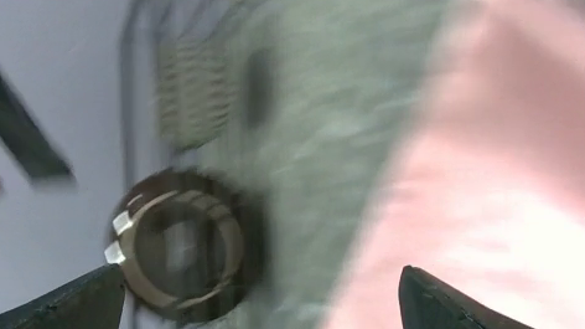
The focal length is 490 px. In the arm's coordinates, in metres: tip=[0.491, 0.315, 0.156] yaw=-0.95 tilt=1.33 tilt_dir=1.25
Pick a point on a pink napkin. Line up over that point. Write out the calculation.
Pink napkin: pixel (521, 195)
Spot straight below the gripper: (566, 265)
Offset right in the image ~ -0.021 m
Offset up in the image ~ 0.030 m
Image right, in the arm's axes = (cos(yaw), sin(yaw)) = (cos(-0.95), sin(-0.95)) = (0.582, -0.813)
Image up, in the arm's axes = (-sin(yaw), cos(yaw)) = (0.813, 0.582)
Move = offset right * image right + offset up * image up = -0.021 * (0.582, -0.813) + 0.030 * (0.813, 0.582) = (0.012, 0.035) m
Goal = tip + move = (0.491, 0.315) + (0.012, 0.035) = (0.503, 0.350) m
Length of the move = sqrt(0.012**2 + 0.035**2) = 0.037 m
Lined up before the move (within 0.02 m)? 0.037 >= 0.02, so no
